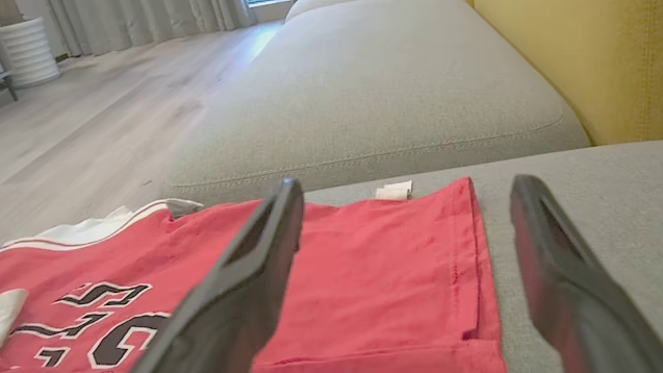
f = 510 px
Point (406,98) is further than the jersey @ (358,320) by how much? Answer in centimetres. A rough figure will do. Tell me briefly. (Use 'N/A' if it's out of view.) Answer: Roughly 39 centimeters farther from the camera.
